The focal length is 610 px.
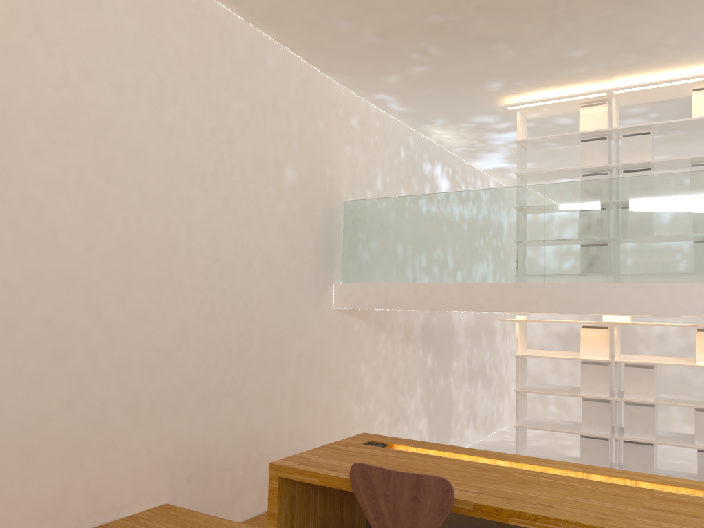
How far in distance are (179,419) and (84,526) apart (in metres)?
0.81

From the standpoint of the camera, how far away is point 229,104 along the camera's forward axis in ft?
14.3

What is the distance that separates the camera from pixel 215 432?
165 inches

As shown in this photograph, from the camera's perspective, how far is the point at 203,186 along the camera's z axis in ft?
13.5

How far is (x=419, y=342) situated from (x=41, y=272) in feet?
15.1

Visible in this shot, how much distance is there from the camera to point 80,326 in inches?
131

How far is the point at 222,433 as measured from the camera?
423 cm

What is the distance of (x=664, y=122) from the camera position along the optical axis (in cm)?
523

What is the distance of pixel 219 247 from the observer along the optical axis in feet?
13.9

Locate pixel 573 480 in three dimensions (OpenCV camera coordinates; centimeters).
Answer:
(84, 82, 230)

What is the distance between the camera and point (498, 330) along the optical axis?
9.50 meters

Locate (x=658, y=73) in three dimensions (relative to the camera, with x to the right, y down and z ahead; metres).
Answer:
(2.61, -1.63, 5.20)

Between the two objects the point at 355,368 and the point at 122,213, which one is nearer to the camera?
the point at 122,213

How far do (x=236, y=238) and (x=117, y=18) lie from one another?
160 centimetres

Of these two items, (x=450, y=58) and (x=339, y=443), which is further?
(x=450, y=58)

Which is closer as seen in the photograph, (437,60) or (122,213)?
(122,213)

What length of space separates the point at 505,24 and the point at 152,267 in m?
3.02

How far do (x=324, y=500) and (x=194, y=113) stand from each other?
2.63m

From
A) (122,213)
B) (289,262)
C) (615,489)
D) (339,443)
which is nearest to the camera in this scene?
(615,489)

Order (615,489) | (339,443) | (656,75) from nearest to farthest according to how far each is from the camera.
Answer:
1. (615,489)
2. (339,443)
3. (656,75)

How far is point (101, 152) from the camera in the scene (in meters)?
3.45

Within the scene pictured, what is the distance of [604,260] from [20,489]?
3.91 m

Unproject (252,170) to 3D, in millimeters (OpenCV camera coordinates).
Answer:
(-743, -697, 4560)
